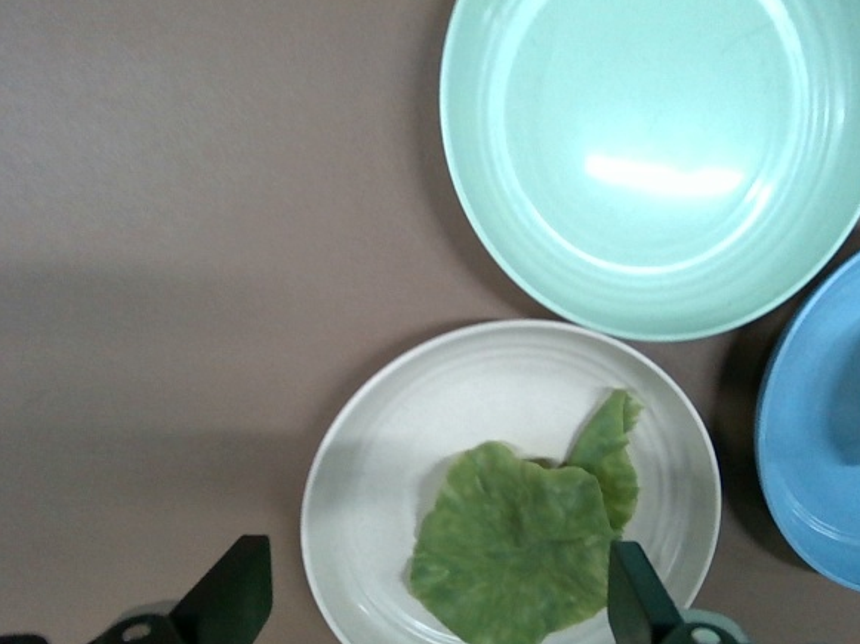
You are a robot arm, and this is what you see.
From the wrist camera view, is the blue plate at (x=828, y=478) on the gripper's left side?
Nope.
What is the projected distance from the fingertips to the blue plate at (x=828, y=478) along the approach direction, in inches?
About 5.6 inches.
